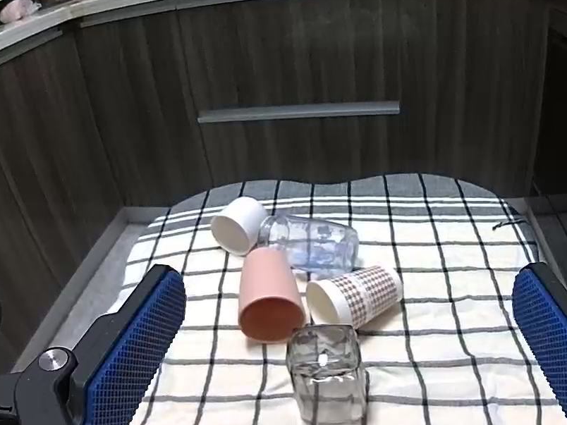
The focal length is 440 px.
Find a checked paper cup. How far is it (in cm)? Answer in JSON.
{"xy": [357, 295], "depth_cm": 44.0}
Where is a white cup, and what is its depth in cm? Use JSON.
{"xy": [238, 225], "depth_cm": 56.2}
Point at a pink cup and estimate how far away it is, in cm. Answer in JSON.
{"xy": [270, 297], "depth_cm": 42.3}
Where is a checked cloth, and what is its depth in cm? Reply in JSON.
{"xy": [448, 404], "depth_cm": 36.3}
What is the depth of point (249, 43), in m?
1.122
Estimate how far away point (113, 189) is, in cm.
135.3
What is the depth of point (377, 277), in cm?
46.6
